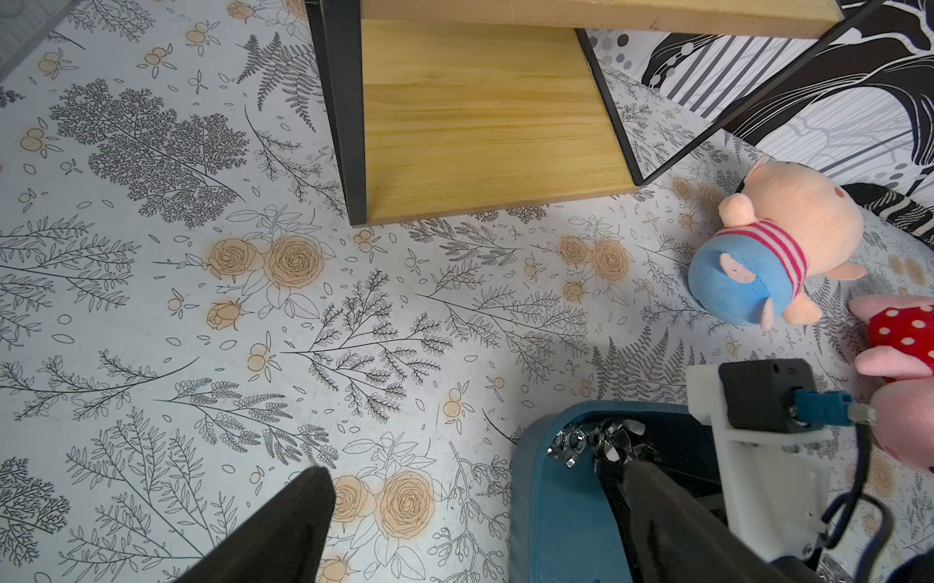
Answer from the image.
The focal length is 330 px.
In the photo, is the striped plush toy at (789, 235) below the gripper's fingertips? no
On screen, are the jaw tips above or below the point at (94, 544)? above
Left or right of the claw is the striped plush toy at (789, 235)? right
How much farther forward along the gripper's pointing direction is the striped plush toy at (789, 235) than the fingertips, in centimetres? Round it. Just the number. 23
